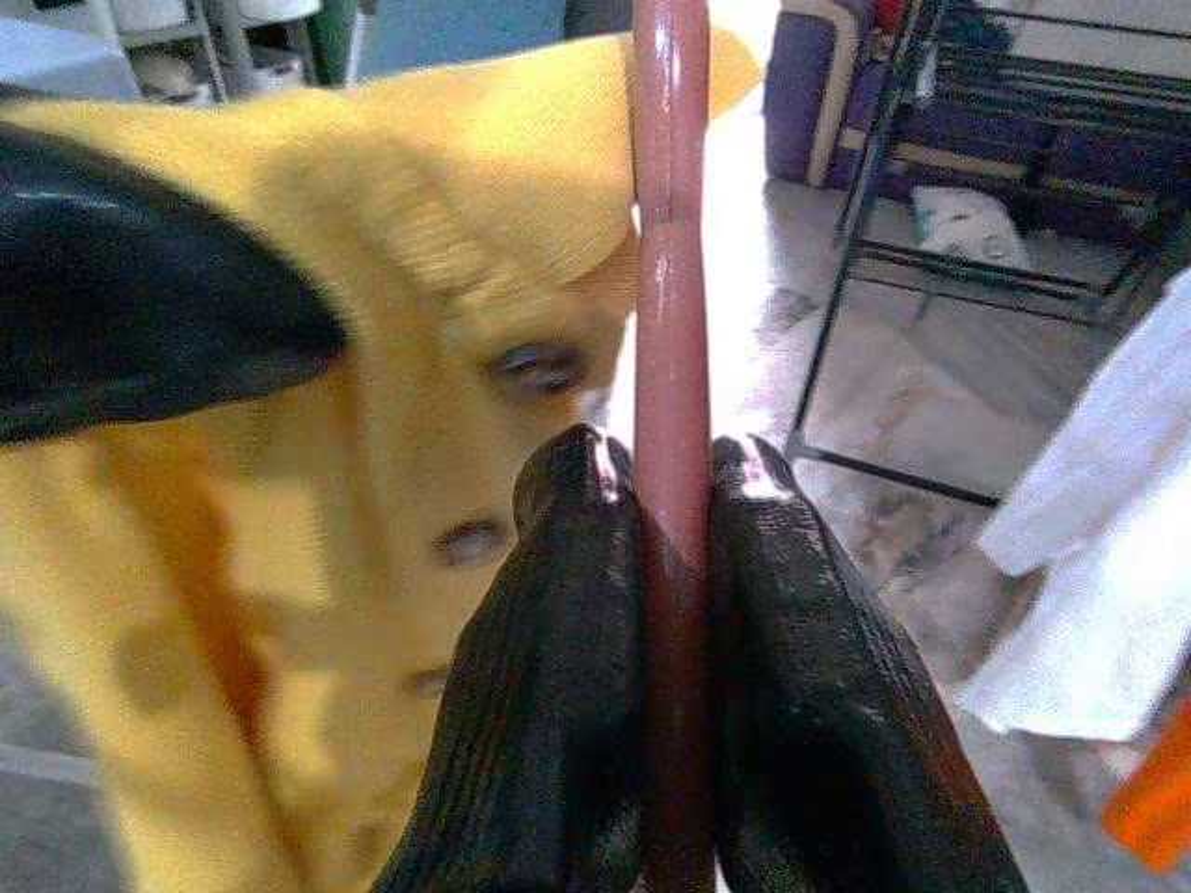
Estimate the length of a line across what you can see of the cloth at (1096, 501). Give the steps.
Actual size ~ 35.2 cm
Opposite edges: (1066, 735), (1116, 347)
Size in pixels = sqrt((1116 - 1066)**2 + (735 - 347)**2) = 391 px
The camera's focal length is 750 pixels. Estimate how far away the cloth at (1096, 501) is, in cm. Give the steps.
Depth = focal length * actual size / size in pixels = 750 * 35.2 / 391 = 67.5 cm
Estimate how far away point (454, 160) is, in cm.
9.7
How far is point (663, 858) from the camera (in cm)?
7.0
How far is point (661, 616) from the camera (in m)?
0.075
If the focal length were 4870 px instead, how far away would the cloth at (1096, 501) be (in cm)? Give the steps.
Depth = focal length * actual size / size in pixels = 4870 * 35.2 / 391 = 438.4 cm
